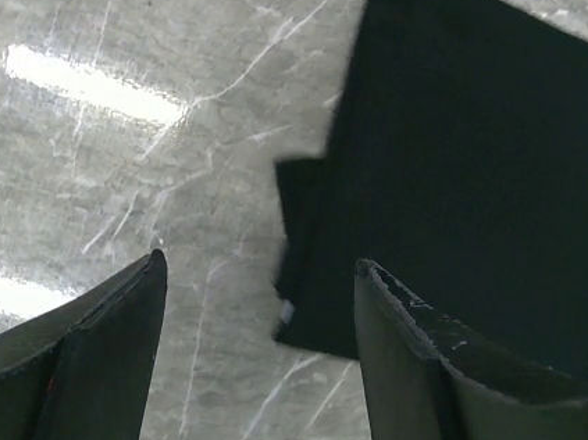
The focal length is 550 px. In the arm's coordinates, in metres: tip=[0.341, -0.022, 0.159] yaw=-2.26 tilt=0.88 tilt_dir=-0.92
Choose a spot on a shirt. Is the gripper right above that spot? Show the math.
Shirt: at (505, 172)
Going straight down, the gripper lands at: (198, 228)
Offset right in the picture ≈ 0.182 m
Offset up in the picture ≈ 0.032 m
Picture right, in the arm's axes = (cos(yaw), sin(yaw)) = (cos(-2.26), sin(-2.26)) = (-0.636, -0.772)
Picture up, in the arm's axes = (-sin(yaw), cos(yaw)) = (0.772, -0.636)
Move = offset right × picture right + offset up × picture up = 0.182 × (-0.636, -0.772) + 0.032 × (0.772, -0.636) = (-0.091, -0.161) m
New position = tip + move = (0.341, -0.022) + (-0.091, -0.161) = (0.250, -0.183) m
Length of the move = √((-0.091)² + (-0.161)²) = 0.185 m
Lined up (within 0.02 m)? 0.185 ≥ 0.02, so no
